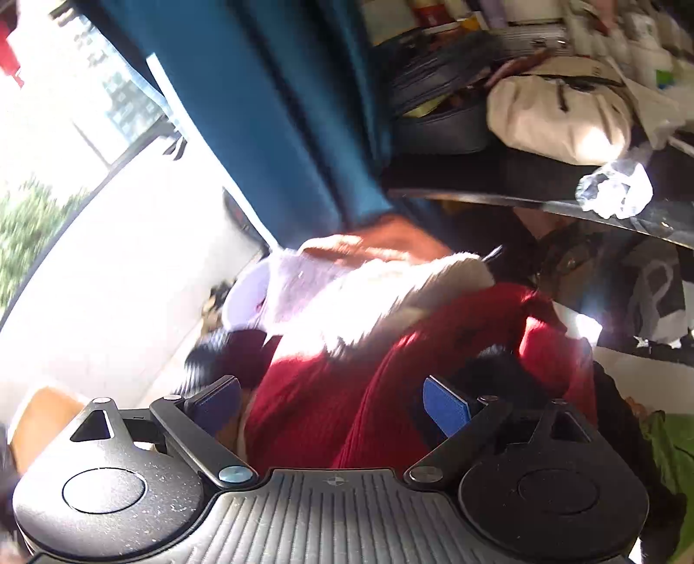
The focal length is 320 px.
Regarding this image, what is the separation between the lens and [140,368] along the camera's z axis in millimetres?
1655

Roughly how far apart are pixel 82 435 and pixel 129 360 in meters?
1.903

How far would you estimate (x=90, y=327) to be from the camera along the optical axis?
140.1 centimetres

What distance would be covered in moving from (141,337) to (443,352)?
182.2 cm

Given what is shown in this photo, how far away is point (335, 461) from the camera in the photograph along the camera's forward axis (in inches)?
7.36

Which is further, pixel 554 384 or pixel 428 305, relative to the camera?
pixel 428 305

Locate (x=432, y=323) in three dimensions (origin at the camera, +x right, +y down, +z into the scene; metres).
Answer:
(0.075, 0.016, 0.236)

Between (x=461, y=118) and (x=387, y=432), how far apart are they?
426mm

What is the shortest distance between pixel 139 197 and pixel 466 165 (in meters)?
1.623

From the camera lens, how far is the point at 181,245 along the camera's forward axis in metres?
1.680

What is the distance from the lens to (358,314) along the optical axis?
0.817 feet

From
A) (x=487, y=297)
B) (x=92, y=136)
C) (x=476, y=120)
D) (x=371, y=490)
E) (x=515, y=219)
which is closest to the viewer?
(x=371, y=490)

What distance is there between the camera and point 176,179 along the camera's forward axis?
1.550 metres

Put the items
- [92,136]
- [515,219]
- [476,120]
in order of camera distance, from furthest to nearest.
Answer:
[92,136] → [515,219] → [476,120]

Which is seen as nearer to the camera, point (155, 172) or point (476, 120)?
point (476, 120)

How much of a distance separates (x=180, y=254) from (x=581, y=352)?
72.60 inches

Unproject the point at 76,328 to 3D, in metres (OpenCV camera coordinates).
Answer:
(-1.342, 0.141, 1.345)

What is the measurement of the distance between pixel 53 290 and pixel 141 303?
0.530m

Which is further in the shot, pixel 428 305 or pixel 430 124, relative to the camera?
pixel 430 124

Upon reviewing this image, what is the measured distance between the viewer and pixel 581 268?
581 millimetres

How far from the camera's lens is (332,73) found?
1.136ft

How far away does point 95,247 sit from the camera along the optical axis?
1.348 m

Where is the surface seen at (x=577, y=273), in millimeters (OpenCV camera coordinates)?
(555, -65, 585)
